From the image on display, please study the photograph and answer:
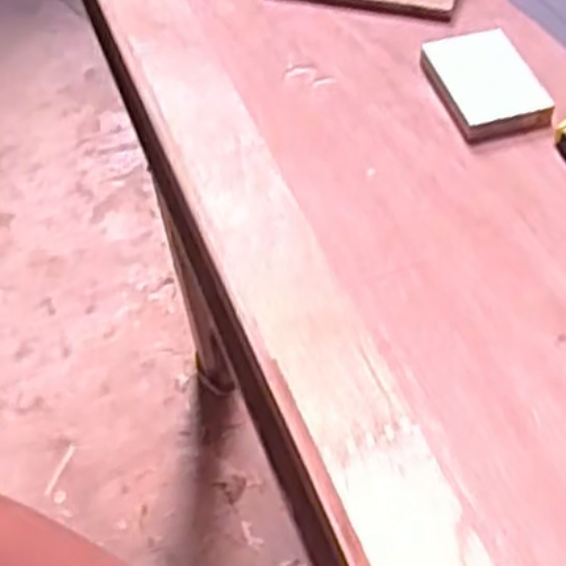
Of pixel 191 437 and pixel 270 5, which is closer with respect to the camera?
pixel 270 5

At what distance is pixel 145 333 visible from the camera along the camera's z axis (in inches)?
67.81

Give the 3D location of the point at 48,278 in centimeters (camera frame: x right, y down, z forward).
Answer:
(-43.9, -0.9, 183.0)

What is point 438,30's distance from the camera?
0.867m

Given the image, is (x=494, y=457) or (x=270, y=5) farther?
(x=270, y=5)

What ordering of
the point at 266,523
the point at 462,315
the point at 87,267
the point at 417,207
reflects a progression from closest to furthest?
the point at 462,315 → the point at 417,207 → the point at 266,523 → the point at 87,267

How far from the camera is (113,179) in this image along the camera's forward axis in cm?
200.7

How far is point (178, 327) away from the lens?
5.694 feet

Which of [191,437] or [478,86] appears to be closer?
[478,86]

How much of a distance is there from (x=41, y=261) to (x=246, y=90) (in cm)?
108.7

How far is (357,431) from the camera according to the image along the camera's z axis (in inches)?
23.51

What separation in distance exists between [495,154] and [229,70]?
0.828ft

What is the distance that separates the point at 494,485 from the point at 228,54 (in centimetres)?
47.1

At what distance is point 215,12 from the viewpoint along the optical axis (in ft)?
3.034

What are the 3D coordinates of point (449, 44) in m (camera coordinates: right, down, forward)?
(0.148, -0.213, 0.838)

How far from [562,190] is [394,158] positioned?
138 mm

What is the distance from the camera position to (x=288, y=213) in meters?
0.722

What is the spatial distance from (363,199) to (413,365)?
0.555 ft

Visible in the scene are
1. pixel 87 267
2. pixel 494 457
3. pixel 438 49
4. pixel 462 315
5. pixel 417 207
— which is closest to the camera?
pixel 494 457

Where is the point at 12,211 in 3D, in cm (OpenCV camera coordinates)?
(-54.0, -14.4, 195.7)

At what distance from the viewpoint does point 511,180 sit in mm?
744

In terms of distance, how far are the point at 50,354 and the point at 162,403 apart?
255 mm

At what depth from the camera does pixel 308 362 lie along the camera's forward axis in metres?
0.627
